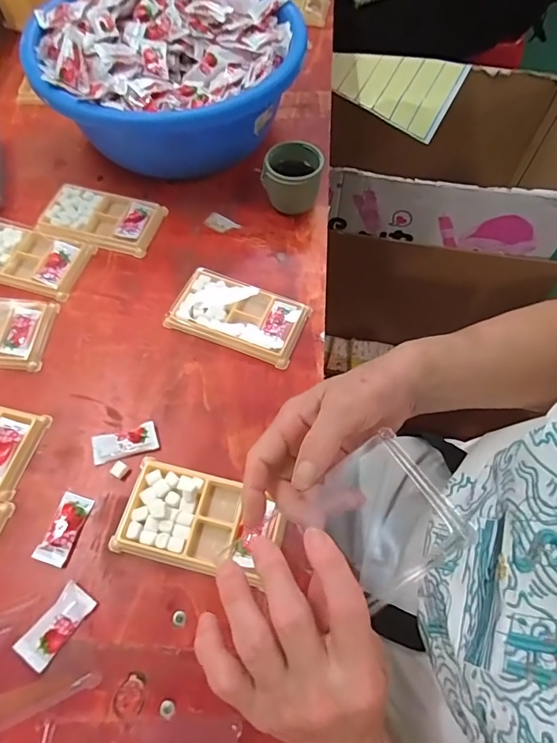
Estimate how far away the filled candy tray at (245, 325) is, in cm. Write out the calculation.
Edges: (179, 294), (298, 339)
True span: about 13.5 cm
Span in the image = sqrt((298 - 179)^2 + (339 - 294)^2) = 127 px
Focal length: about 450 px
Depth = focal length * true span / span in the image = 450 * 13.5 / 127 = 47.8 cm
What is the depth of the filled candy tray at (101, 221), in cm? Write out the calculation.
Edges: (47, 204), (156, 232)
True span: about 13.4 cm
Span in the image = sqrt((156 - 47)^2 + (232 - 204)^2) = 113 px
Depth = focal length * true span / span in the image = 450 * 13.4 / 113 = 53.4 cm
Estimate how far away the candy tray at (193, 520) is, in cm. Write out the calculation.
Edges: (126, 504), (238, 535)
True span: about 10.0 cm
Span in the image = sqrt((238 - 126)^2 + (535 - 504)^2) = 116 px
Depth = focal length * true span / span in the image = 450 * 10.0 / 116 = 38.8 cm
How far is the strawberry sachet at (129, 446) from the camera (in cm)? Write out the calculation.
Edges: (92, 452), (157, 434)
True span: about 6.2 cm
Span in the image = sqrt((157 - 92)^2 + (452 - 434)^2) = 67 px
Depth = focal length * true span / span in the image = 450 * 6.2 / 67 = 41.6 cm
